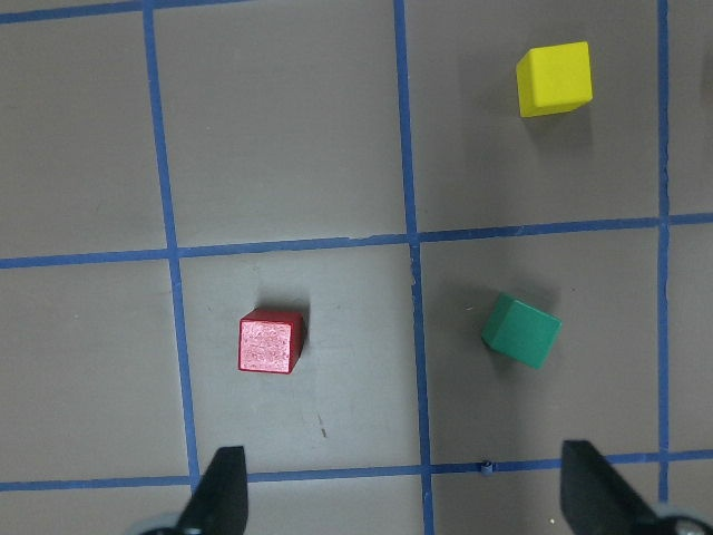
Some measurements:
Prompt: Am I right that the red block at pixel (271, 333) is wider than 1 inch?
Response: Yes

Prompt: Am I right that the green block at pixel (518, 331) is wider than 5 inches?
Response: No

Prompt: Could you tell me how far apart the green block at pixel (518, 331) and the red block at pixel (271, 333) really are? (Unit: inches)
Response: Approx. 8.9 inches

